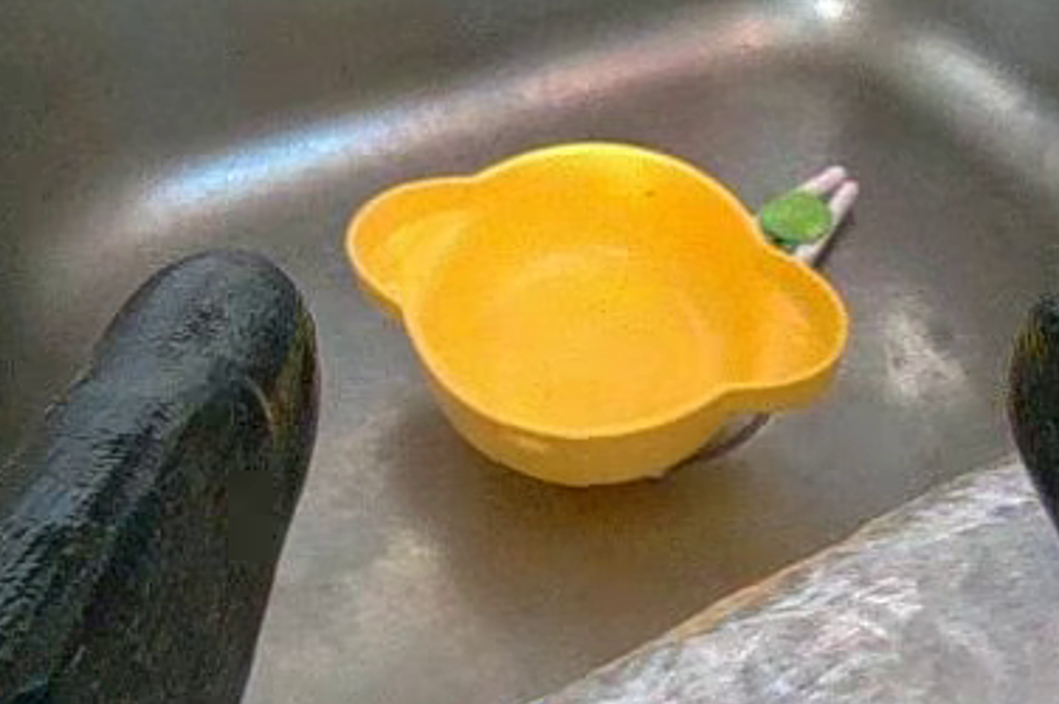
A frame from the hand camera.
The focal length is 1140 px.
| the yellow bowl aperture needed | 11.0cm |
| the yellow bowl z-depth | 34.2cm |
